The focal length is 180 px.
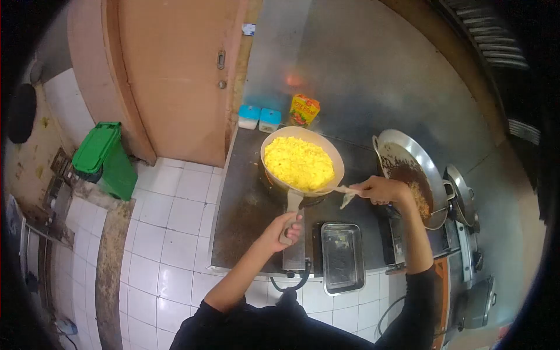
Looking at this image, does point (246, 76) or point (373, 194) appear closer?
point (373, 194)

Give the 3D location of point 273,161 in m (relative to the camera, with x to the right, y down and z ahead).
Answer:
(-0.016, -0.060, 0.613)

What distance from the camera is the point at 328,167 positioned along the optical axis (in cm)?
68.2

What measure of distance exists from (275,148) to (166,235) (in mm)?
1271

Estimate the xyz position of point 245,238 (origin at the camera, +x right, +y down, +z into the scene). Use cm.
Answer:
(-12.0, 22.4, 63.8)

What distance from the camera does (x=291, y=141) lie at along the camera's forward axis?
2.288 feet

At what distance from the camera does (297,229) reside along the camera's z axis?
1.443ft

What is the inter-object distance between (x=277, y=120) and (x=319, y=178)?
1.342 ft

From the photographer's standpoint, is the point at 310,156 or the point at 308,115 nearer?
the point at 310,156

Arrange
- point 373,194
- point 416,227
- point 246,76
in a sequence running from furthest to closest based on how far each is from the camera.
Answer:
1. point 246,76
2. point 373,194
3. point 416,227

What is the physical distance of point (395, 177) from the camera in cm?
69.1

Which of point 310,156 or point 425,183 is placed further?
point 425,183

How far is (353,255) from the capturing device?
2.307 ft

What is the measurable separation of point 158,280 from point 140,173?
1.057 m

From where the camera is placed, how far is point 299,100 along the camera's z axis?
2.601ft

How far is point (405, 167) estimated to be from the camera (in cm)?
74.7

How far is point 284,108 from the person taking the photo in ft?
2.903

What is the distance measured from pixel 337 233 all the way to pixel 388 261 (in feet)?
1.235

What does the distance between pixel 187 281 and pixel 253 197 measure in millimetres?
1032

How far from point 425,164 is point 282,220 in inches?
34.93

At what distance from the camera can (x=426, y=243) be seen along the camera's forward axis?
25.0 centimetres

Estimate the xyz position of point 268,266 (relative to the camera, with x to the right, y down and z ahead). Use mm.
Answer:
(-35, 335, 624)

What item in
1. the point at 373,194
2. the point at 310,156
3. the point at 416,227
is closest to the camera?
the point at 416,227
